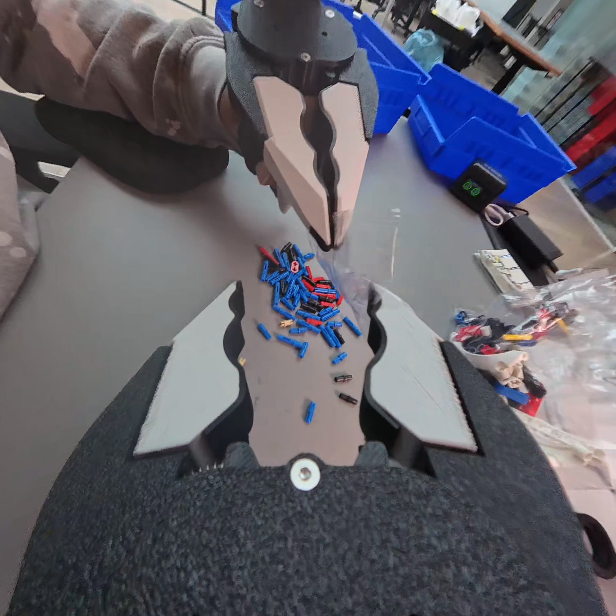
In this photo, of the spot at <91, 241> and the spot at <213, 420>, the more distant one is the spot at <91, 241>.
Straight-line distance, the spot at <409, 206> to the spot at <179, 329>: 38.8 cm.
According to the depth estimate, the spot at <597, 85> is 349.2 cm from the camera.
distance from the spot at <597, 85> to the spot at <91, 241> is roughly 601.5 cm
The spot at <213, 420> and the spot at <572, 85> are 627.6 cm apart.
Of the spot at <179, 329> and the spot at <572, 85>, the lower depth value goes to the spot at <179, 329>.
